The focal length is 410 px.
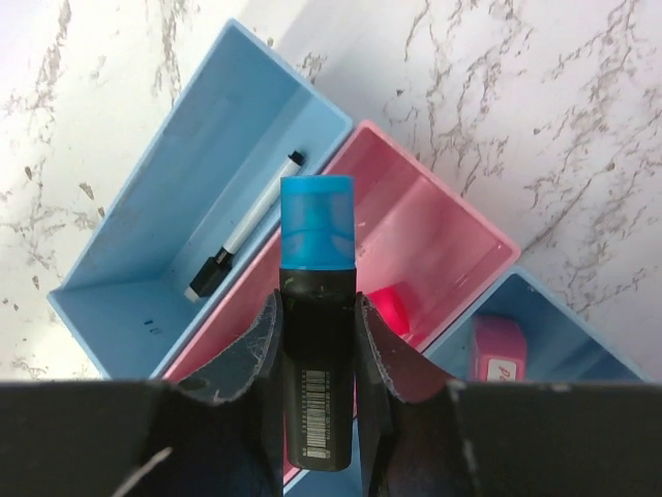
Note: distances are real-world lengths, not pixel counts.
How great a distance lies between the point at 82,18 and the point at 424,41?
0.24 meters

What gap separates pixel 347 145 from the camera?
152 mm

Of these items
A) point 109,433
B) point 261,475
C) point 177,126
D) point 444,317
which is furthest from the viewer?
point 177,126

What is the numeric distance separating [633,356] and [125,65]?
0.34 metres

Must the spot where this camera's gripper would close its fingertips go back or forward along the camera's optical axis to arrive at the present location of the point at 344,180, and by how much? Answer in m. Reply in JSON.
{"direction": "back", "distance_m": 0.019}

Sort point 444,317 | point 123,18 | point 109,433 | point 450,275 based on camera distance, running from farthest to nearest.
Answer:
point 123,18 > point 450,275 > point 444,317 > point 109,433

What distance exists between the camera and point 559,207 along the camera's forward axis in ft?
0.64

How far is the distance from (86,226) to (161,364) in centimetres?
16.6

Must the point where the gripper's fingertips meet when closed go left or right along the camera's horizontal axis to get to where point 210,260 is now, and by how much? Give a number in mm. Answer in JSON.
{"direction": "left", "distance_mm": 70}

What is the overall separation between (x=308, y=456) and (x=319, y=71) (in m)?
0.19

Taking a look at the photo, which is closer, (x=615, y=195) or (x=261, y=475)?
(x=261, y=475)

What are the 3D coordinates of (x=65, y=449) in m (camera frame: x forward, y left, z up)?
(0.030, 0.020, -0.015)

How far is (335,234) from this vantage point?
130 millimetres

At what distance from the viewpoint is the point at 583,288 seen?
0.20 metres

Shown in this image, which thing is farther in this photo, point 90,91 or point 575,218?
point 90,91

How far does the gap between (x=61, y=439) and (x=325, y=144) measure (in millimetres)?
210

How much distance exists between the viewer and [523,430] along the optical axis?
3.1 cm

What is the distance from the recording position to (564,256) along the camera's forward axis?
196 millimetres

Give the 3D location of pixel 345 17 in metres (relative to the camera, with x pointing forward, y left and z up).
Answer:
(0.222, -0.009, 0.128)

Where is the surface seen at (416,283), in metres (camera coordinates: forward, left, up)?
(0.216, -0.046, -0.018)

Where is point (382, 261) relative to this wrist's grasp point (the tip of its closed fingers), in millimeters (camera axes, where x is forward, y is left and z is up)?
(73, -31, 14)

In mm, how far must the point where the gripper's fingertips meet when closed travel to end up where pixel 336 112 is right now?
72

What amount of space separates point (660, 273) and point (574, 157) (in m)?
0.07

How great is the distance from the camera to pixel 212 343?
0.20m

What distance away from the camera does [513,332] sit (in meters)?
0.18

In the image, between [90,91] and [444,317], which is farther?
[90,91]

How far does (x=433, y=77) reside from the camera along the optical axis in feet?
0.69
